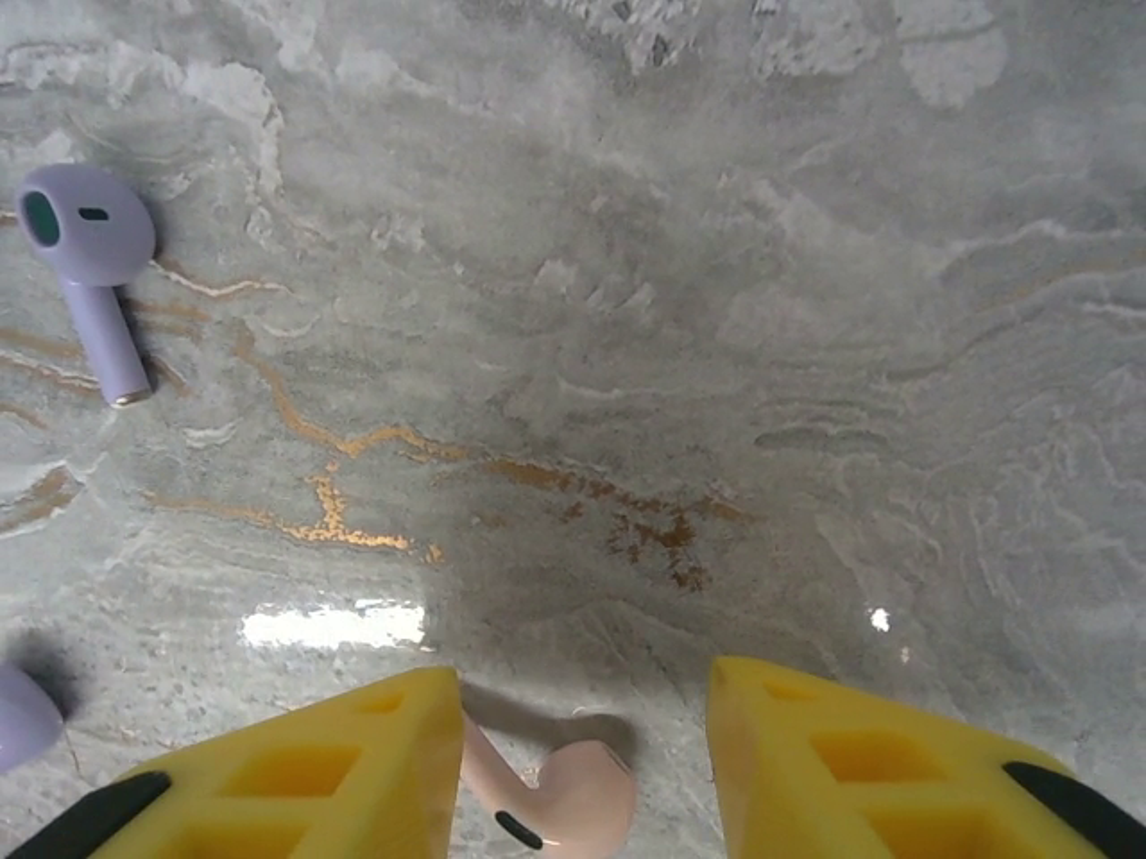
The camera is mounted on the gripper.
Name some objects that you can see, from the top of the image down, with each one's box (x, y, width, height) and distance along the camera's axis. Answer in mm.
- purple wireless earbud: [16, 165, 140, 243]; 88 mm
- pink wireless earbud: [462, 716, 174, 143]; 104 mm

